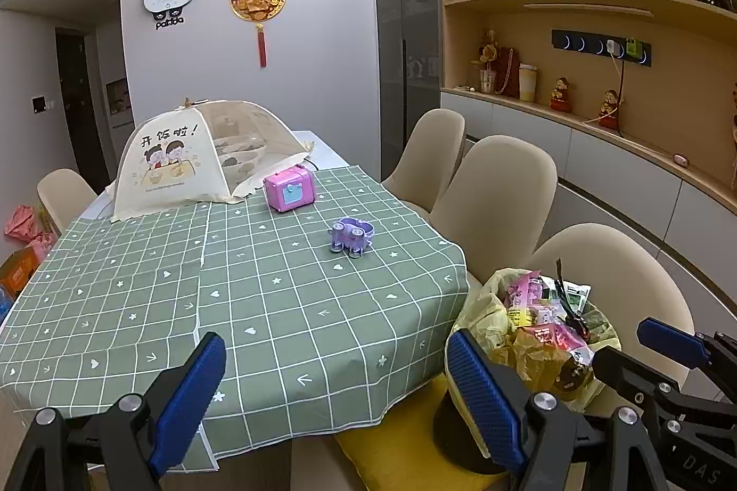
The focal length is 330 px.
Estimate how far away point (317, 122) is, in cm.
224.9
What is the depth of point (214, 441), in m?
0.300
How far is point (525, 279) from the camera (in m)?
0.385
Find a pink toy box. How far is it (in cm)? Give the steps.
Pixel: (289, 190)
Edge pixels: (266, 196), (313, 181)
Size in pixels = sqrt((313 - 266)^2 + (196 - 181)^2) = 49 px
True size ≈ 10.7 cm
Depth = focal length * true size / size in pixels = 330 * 10.7 / 49 = 72.1 cm
